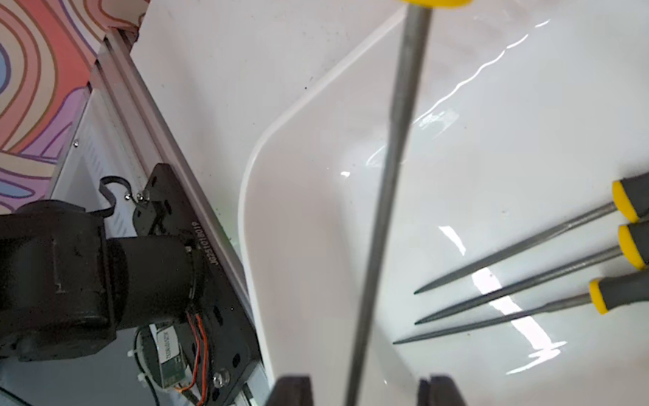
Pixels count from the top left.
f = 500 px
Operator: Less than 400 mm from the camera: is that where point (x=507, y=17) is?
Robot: Yes.
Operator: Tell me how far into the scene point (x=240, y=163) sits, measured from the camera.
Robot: 401 mm.
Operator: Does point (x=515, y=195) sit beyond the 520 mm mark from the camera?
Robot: No.
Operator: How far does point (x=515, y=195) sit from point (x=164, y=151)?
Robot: 346 mm.
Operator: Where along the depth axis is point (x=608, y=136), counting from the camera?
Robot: 206 mm.
